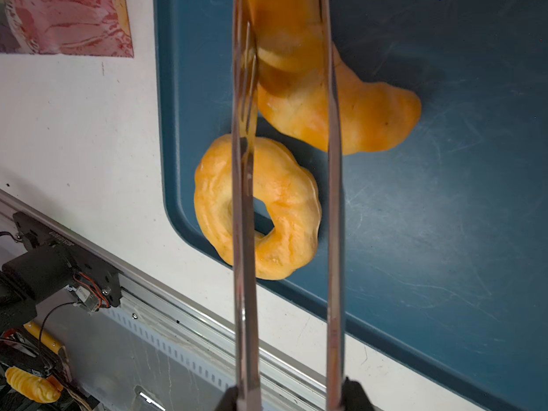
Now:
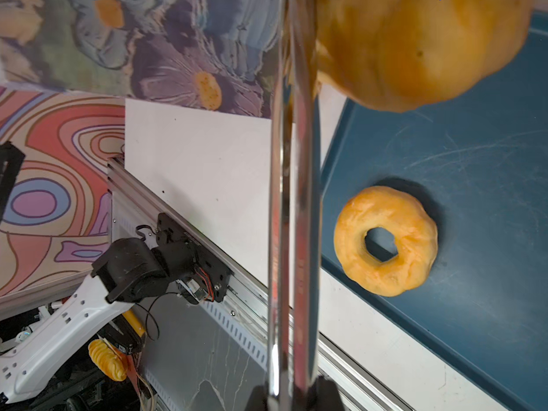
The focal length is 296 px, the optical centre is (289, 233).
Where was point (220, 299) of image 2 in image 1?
[116, 303]
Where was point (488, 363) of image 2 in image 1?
[406, 333]
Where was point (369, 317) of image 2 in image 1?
[273, 299]
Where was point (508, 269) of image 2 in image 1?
[411, 221]
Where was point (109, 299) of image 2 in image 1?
out of view
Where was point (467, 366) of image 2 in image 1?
[384, 340]
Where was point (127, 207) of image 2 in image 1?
out of view
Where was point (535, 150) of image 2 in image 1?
[422, 37]
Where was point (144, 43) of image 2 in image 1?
out of view
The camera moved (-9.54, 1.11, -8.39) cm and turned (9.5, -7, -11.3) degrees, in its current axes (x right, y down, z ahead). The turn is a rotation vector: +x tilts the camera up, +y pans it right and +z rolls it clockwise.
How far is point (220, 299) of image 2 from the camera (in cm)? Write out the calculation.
Same point in image 1: (116, 303)
Lens distortion: small
Without the rotation = (116, 303) rotated by (-9.5, 7, 11.3) degrees = (141, 319)
Parallax in x = 141 - 220 = -79 px
Pixels from centre = 141 - 289 = -148 px
Depth = (focal length * move right - pixels from centre * move ahead) / parallax = (296 * (-9.54) - (-148) * (-8.39)) / (-79) = (-2823.84 - 1241.72) / (-79) = -4065.56 / (-79) = 51.5 cm
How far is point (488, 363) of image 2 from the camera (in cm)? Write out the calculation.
Same point in image 1: (406, 333)
Lens distortion: small, but non-square pixels can throw off triangulation
Estimated depth: about 28.8 cm
